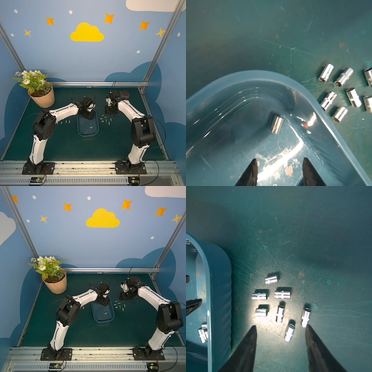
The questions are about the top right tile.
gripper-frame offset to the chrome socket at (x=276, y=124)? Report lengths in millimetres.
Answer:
left by 6, then up by 3, then forward by 36
